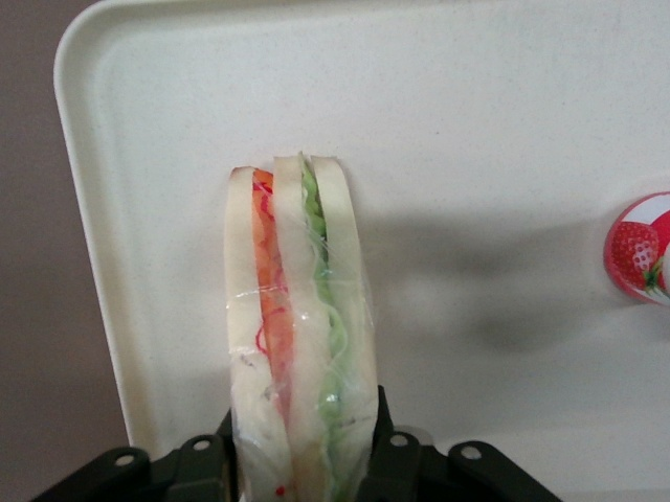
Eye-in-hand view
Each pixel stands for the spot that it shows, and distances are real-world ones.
range point (646, 453) to point (338, 323) - 0.19 m
range point (171, 140) to point (329, 113) - 0.07 m
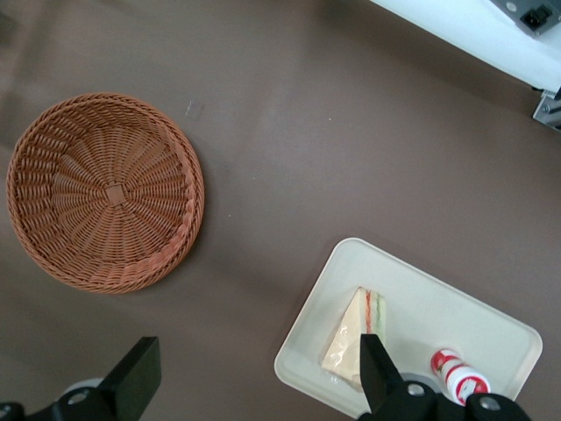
range point (295, 220) to point (117, 261) - 0.29 m
range point (157, 143) to point (125, 261) - 0.20 m
